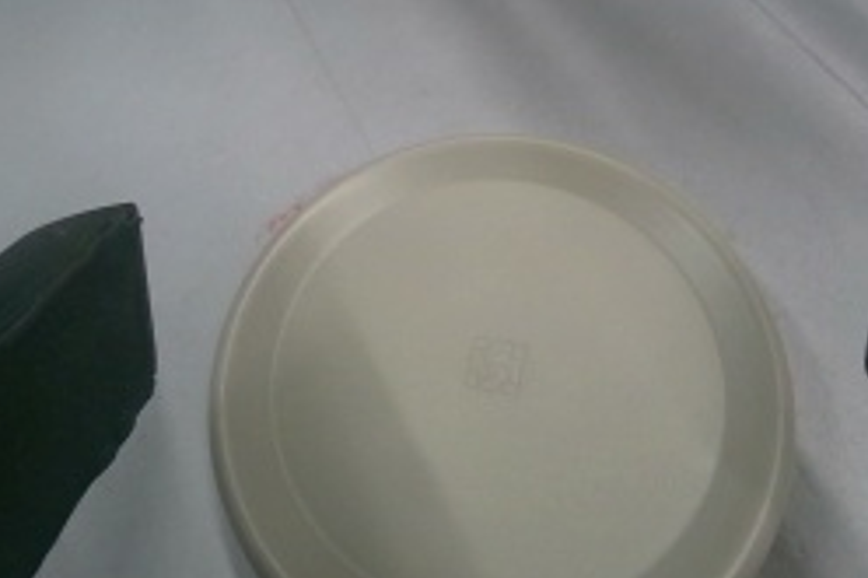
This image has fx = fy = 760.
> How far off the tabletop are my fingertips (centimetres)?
2.5 centimetres
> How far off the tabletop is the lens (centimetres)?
12.3 centimetres
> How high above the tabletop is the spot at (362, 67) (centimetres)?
0.0 centimetres
